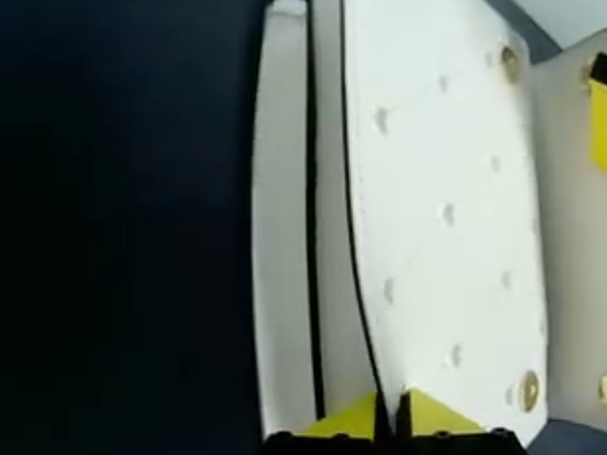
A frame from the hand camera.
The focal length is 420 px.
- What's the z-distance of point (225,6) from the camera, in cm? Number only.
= 15.2
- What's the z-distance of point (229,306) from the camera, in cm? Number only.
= 13.9
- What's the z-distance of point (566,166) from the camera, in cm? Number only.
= 16.8
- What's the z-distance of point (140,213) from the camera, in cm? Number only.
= 12.6
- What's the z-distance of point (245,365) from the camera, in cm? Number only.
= 13.8
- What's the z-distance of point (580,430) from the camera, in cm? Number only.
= 31.9
